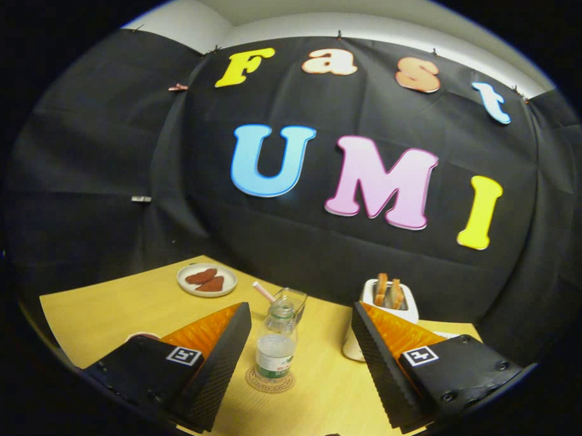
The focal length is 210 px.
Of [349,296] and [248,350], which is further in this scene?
[349,296]

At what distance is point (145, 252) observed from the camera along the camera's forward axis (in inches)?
41.92

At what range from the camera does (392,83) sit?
0.581 m

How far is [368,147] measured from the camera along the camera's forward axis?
63.1 centimetres

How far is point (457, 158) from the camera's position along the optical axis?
533mm

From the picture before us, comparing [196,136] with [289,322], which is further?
[196,136]

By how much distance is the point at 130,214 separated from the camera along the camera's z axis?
929mm

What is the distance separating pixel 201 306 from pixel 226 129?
2.632ft

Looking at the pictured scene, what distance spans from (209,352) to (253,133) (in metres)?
0.842

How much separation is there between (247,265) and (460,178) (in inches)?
35.11

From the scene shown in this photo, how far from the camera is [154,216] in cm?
102.7

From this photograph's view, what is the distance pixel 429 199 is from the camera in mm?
574

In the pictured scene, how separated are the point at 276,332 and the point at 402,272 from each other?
53.8 cm

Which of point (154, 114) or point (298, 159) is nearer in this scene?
point (298, 159)

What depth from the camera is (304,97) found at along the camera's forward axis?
0.697 m

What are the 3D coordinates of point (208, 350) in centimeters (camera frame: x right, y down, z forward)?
(-4.2, 7.3, 7.6)

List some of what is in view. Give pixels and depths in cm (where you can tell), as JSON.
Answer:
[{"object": "round coaster", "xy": [270, 388]}, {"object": "white toaster", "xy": [386, 304], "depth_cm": 37.2}, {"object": "striped straw", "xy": [263, 292]}, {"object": "white plate", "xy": [207, 280], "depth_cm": 63.4}, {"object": "clear glass cup", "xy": [291, 302]}, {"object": "small clear plastic bottle", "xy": [277, 346]}]

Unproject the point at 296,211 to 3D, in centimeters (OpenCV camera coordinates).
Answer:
(1.7, -2.6, 71.6)
